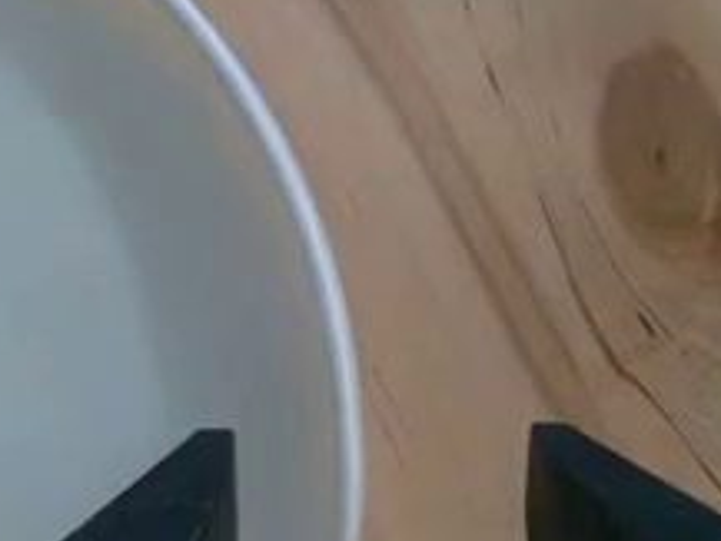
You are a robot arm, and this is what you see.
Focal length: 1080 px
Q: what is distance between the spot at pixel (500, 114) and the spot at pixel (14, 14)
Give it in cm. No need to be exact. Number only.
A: 8
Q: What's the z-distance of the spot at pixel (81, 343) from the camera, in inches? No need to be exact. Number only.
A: 6
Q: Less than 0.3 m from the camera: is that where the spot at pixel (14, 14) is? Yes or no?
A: yes
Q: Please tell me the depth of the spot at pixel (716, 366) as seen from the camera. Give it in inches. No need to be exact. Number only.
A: 6
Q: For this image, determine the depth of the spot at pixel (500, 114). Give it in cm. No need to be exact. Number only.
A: 15
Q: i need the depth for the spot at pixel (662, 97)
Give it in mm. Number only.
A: 149
